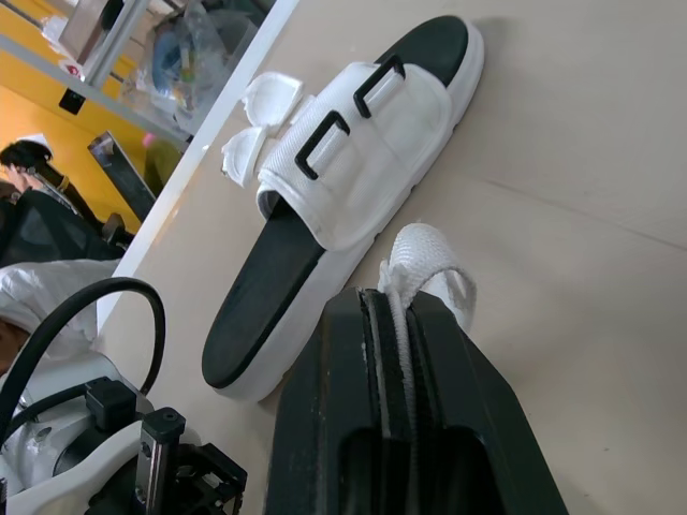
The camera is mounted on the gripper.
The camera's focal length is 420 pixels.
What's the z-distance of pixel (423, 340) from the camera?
0.070 m

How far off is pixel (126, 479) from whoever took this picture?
0.167 m

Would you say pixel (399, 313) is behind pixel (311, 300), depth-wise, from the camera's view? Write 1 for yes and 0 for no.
0

